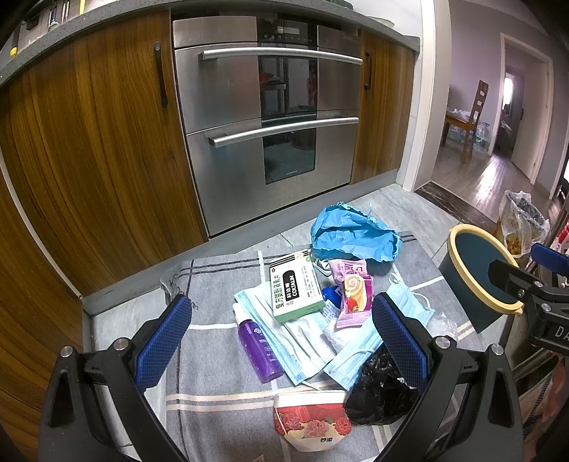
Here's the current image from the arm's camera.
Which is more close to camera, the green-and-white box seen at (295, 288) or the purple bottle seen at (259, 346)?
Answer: the purple bottle
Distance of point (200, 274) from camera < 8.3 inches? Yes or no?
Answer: no
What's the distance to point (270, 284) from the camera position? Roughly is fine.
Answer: 14 inches
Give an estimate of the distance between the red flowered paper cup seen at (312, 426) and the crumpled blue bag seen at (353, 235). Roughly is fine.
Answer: 14 inches
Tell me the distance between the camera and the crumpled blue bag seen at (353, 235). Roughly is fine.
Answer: 17 inches
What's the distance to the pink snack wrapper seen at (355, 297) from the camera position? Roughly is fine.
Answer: 10 inches
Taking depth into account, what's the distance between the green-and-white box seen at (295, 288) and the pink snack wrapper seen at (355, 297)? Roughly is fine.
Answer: 3 inches
